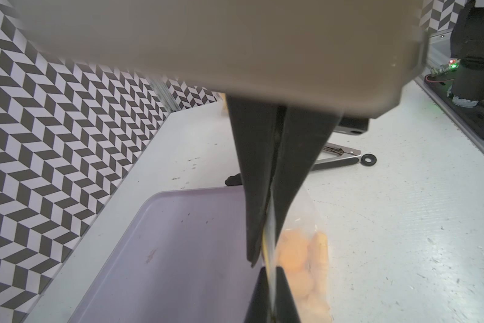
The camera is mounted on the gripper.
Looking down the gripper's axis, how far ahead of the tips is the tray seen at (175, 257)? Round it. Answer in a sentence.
It's 14 centimeters.
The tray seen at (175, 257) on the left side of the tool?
Yep
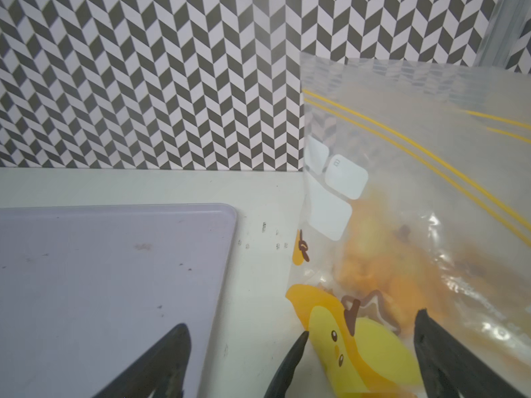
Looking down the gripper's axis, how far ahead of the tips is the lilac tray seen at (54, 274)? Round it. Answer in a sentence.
It's 13 centimeters.
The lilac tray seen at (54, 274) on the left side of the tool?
Yep
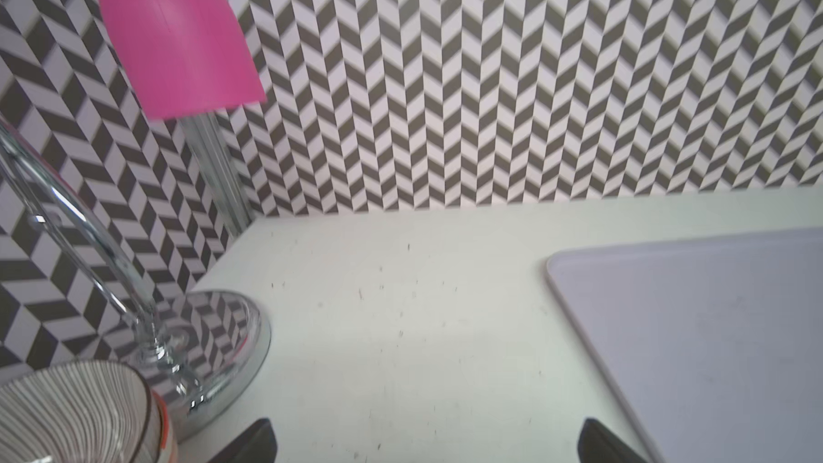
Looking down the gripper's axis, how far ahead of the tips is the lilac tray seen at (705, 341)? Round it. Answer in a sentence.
It's 13 centimeters.
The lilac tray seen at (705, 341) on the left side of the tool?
Nope
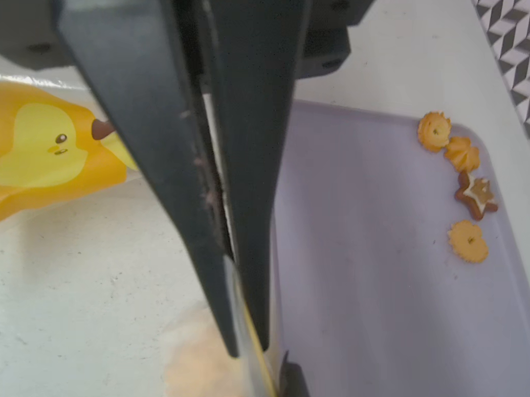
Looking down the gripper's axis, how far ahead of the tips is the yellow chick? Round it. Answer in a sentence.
It's 13 centimeters.
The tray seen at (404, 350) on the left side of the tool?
Nope
